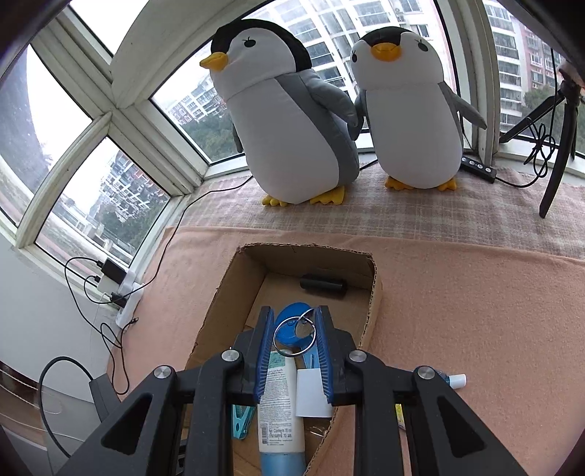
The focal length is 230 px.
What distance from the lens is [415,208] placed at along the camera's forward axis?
0.856ft

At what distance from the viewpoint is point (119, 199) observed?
0.491 m

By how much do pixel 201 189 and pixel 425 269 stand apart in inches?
23.47

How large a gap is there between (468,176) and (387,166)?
132mm

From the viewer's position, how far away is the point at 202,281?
0.376m

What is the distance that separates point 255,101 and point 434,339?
0.332 metres

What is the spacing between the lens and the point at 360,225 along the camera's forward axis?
28.9 centimetres

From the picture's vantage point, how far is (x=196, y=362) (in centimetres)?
22.5

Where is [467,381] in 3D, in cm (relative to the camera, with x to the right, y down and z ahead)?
(16.0, 11.8, 13.8)

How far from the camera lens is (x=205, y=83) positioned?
356mm

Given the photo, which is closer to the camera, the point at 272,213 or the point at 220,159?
the point at 272,213

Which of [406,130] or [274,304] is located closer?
[406,130]

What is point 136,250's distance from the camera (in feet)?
1.826

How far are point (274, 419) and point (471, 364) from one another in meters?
0.193

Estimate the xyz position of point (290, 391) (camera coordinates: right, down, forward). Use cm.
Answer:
(-0.4, 13.3, 19.0)

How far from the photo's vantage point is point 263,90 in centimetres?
21.9

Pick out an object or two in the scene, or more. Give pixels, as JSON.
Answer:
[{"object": "small clear bottle", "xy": [452, 381]}]

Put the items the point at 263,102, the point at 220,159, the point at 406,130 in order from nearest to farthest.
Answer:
the point at 406,130, the point at 263,102, the point at 220,159
